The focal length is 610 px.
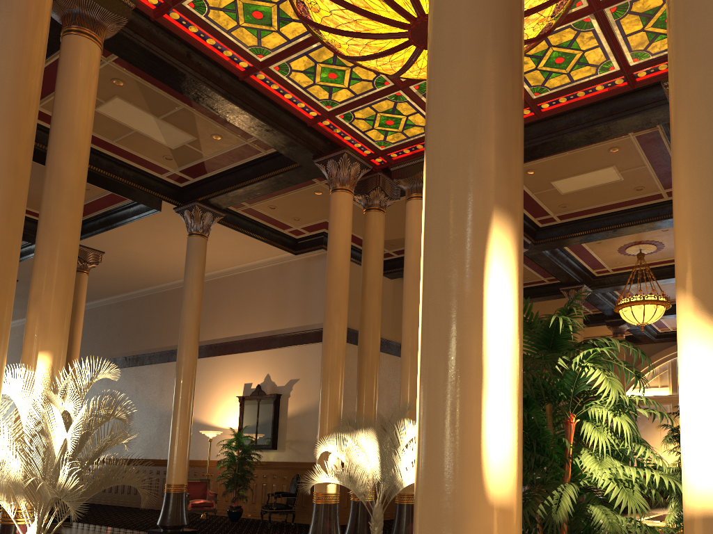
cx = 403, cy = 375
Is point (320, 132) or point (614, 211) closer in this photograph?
point (320, 132)

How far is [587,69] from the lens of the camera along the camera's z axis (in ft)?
24.5

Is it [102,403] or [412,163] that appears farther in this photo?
[412,163]

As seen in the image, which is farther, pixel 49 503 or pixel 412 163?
pixel 412 163

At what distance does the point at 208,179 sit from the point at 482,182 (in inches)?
382

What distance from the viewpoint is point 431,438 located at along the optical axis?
1.90m

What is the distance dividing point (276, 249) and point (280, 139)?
19.2ft

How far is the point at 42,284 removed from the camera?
540cm

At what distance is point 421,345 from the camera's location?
2.01 m

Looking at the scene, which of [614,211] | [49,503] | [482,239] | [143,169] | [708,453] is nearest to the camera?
[708,453]

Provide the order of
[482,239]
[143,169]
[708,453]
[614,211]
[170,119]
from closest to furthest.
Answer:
[708,453], [482,239], [170,119], [143,169], [614,211]

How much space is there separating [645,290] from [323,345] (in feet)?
37.4

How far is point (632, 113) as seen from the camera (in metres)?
7.91

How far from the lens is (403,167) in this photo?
30.3 ft

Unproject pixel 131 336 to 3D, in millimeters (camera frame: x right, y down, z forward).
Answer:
(-8120, -1148, 18019)

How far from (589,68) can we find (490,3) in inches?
245

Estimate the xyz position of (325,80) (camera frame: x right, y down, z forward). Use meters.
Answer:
(-1.06, -3.78, 7.75)

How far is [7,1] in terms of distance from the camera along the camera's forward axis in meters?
4.53

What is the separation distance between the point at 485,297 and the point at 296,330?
12.6 metres

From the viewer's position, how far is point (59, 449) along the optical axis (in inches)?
176

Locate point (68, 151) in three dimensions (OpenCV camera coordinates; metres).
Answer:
(-3.14, -2.07, 5.61)

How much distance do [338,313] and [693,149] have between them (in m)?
7.34

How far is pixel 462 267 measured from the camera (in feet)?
6.32
